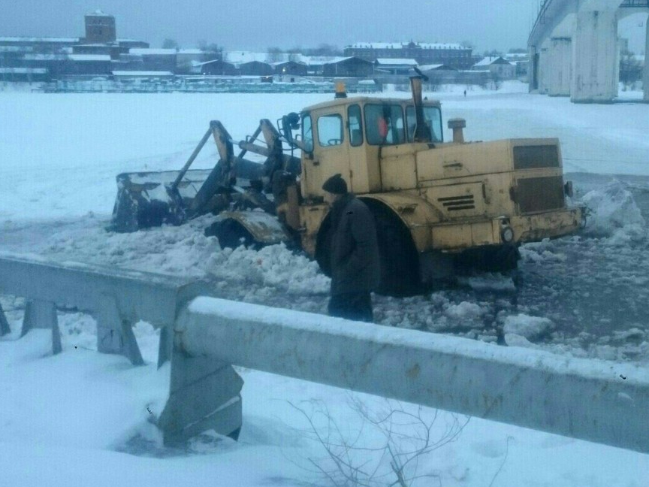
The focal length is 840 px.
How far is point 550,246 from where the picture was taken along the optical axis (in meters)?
12.0

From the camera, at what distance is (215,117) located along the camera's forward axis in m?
37.5

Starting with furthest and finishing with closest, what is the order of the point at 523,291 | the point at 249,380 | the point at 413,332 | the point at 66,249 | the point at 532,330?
the point at 66,249 > the point at 523,291 > the point at 532,330 > the point at 249,380 > the point at 413,332

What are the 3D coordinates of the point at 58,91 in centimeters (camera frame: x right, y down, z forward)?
(-1814, -1052, 5997)

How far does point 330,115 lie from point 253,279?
2.17 meters

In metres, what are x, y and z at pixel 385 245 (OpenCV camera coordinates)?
(0.68, 0.02, 9.17)

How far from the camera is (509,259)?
1010 centimetres

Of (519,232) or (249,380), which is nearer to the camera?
(249,380)

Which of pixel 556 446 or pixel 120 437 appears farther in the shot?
pixel 556 446

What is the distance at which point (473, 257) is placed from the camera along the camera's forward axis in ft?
32.5

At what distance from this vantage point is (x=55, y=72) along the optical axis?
65.1 metres

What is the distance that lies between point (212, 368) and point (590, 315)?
5.50m

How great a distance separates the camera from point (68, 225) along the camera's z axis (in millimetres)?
14436

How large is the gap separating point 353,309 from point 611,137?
934 inches

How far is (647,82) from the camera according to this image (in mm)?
53479

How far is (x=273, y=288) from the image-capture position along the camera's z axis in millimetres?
9860

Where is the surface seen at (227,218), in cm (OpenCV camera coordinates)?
(-133, -35, 1179)

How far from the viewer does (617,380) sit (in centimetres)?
269

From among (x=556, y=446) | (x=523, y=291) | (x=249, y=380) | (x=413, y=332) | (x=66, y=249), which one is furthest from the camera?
(x=66, y=249)

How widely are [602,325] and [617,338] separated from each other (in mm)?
448

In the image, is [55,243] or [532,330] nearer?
[532,330]

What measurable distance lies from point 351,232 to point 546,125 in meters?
27.1

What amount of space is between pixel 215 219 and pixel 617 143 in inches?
698
